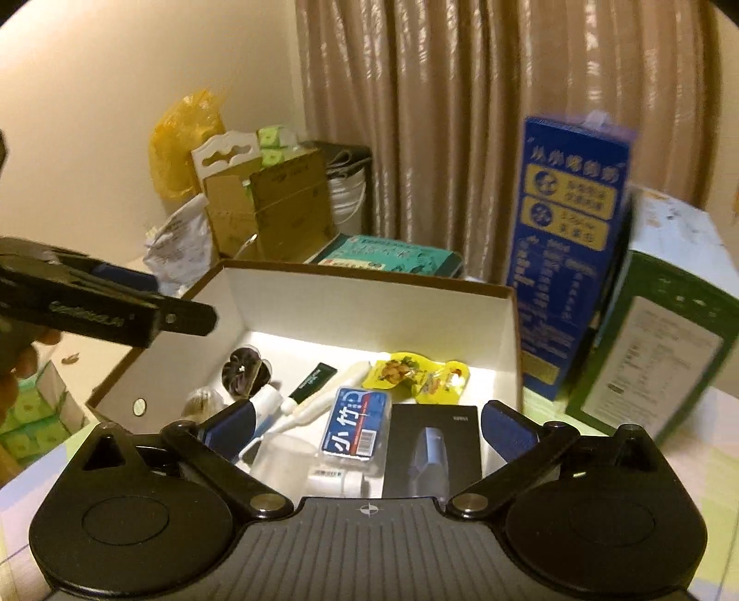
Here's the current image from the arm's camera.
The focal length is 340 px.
The spot at pixel [494, 137] appears at a camera distance of 1016 millimeters.
Measured point to point, the spot at pixel [594, 201] and the spot at pixel [380, 39] are 1330 millimeters apart.
Judging by eye, the spot at pixel [594, 201] is 208 millimeters from the camera.
Measured from the camera, the spot at pixel [217, 120] sits behind the spot at pixel [87, 373] by 447 millimeters.
